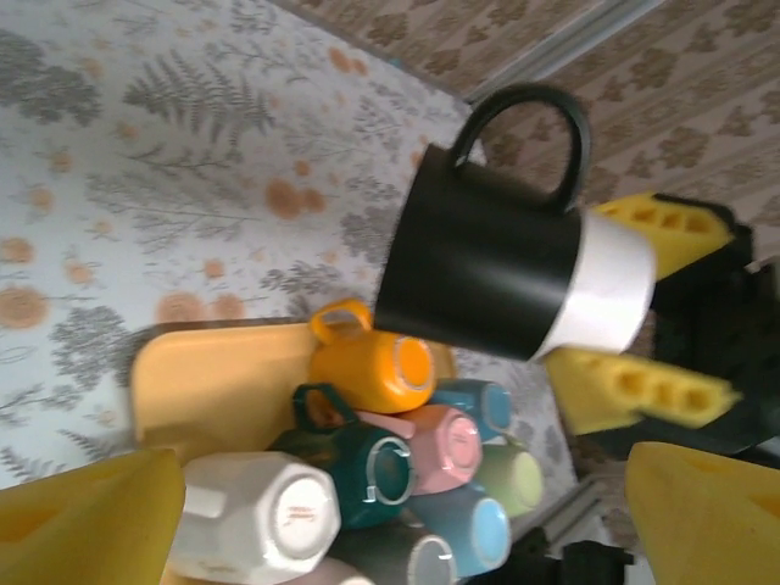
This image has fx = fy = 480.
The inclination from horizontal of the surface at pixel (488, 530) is 1 degree.
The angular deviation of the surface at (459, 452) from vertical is 89 degrees.
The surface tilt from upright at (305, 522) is 88 degrees.
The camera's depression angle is 40 degrees.
